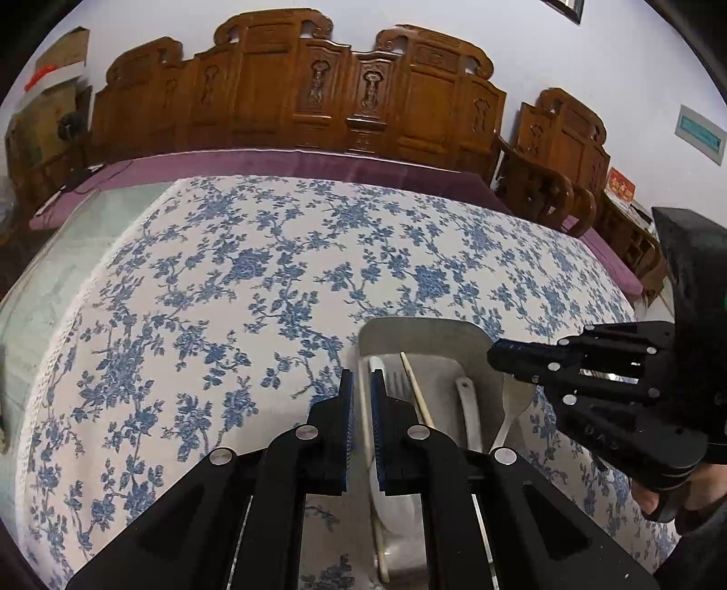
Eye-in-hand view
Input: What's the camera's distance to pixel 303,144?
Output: 97.7 cm
